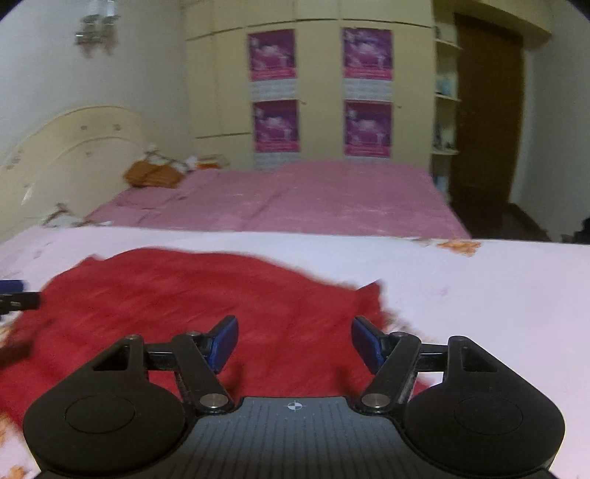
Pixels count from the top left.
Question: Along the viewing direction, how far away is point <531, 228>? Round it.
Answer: Maybe 2.00 meters.

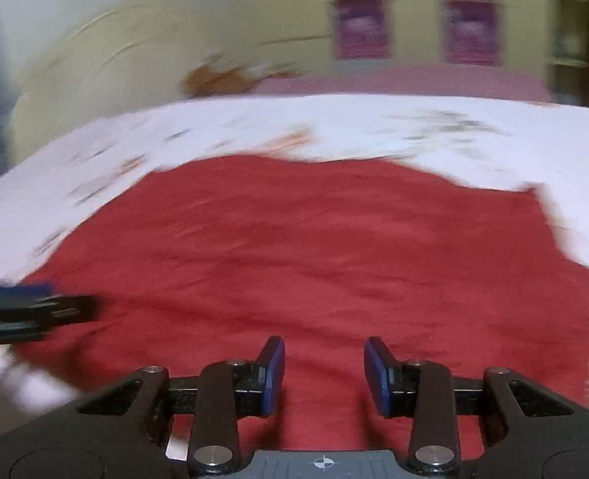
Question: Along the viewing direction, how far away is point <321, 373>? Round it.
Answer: Maybe 0.17 meters.

